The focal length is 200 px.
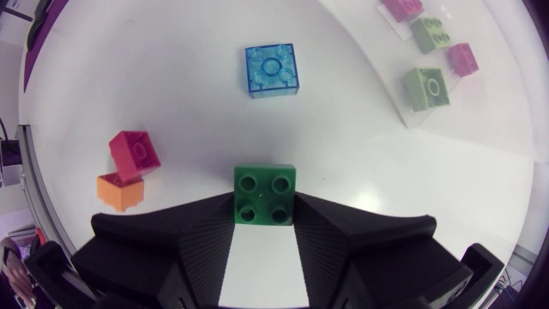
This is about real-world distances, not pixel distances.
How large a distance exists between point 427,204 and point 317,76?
0.151m

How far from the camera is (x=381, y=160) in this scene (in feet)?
0.425

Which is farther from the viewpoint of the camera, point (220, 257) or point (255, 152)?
point (255, 152)

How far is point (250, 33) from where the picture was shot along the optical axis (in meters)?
0.133

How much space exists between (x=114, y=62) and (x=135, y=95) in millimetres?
59

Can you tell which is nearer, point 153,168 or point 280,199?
point 280,199

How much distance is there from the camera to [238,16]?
0.134 meters

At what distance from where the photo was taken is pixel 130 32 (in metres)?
0.140

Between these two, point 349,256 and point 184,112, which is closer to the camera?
point 349,256

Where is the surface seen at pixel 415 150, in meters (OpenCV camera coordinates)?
(0.123, 0.005, 0.127)

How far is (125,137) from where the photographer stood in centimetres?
11.0

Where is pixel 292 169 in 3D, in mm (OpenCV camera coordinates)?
(12, 12, 93)

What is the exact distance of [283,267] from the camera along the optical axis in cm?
13.6

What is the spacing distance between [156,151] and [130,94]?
6.0cm

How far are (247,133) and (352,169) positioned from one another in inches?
3.15

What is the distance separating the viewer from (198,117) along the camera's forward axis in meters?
0.137

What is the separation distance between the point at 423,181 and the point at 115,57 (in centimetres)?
31.7

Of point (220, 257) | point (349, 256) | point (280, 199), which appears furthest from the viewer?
point (280, 199)

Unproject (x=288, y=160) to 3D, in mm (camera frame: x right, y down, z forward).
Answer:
(15, 11, 134)

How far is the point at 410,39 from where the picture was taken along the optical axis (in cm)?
12.4

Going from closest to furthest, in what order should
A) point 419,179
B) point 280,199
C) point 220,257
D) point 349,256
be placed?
1. point 349,256
2. point 220,257
3. point 280,199
4. point 419,179

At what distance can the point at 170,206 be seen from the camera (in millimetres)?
140

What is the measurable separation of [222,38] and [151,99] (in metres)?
0.077
